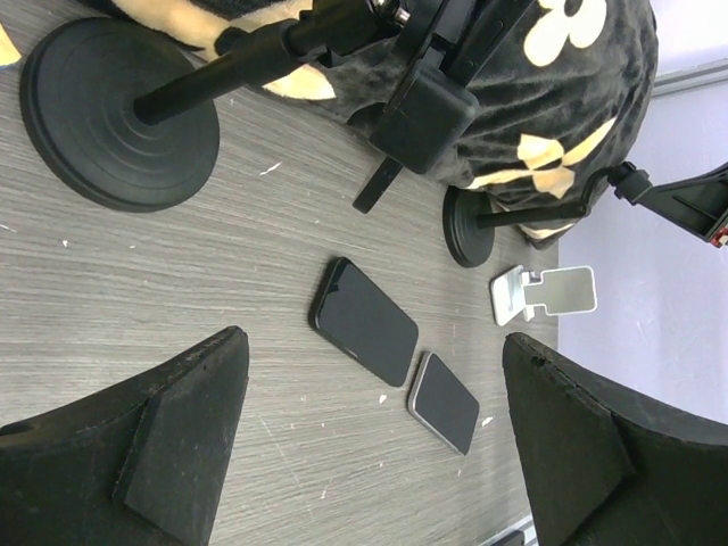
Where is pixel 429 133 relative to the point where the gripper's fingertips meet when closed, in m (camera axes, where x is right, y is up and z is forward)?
(0.018, 0.064, 0.009)

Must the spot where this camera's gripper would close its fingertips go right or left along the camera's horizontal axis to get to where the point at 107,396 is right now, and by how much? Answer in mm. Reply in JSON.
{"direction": "left", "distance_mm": 50}

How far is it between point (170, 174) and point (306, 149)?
5.50 inches

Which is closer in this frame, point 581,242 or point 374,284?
point 374,284

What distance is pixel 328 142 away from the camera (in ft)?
1.44

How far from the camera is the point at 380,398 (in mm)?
479

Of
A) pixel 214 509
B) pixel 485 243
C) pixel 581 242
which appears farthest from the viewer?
pixel 581 242

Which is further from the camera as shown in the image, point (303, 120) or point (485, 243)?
point (485, 243)

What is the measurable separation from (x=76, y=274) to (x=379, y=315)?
0.865ft

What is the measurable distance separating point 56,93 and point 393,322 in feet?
1.08

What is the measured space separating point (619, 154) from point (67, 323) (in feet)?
1.91

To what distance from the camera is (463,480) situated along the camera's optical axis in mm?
595

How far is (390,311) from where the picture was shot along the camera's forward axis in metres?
0.49

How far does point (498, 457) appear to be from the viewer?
2.202 ft

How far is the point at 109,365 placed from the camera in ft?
0.95

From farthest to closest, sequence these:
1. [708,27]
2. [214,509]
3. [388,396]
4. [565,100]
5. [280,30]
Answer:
[708,27] > [388,396] > [565,100] > [280,30] > [214,509]

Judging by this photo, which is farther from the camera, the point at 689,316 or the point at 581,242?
the point at 581,242

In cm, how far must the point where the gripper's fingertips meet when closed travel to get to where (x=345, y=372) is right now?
30.2

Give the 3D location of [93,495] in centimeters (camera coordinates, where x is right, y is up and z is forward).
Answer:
(-3.7, -3.1, 6.9)

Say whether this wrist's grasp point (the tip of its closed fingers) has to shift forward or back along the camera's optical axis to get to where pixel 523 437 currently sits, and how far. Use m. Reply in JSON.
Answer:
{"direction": "back", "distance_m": 0.027}

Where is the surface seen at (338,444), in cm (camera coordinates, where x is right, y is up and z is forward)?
(-2.2, -15.0, 43.1)

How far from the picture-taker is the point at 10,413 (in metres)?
0.25

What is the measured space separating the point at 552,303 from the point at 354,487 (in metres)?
0.39

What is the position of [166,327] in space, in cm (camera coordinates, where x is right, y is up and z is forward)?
(-12.5, -3.4, 31.7)

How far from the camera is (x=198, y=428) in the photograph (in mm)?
107

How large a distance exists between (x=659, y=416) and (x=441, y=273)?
50.5 centimetres

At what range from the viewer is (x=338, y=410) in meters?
0.43
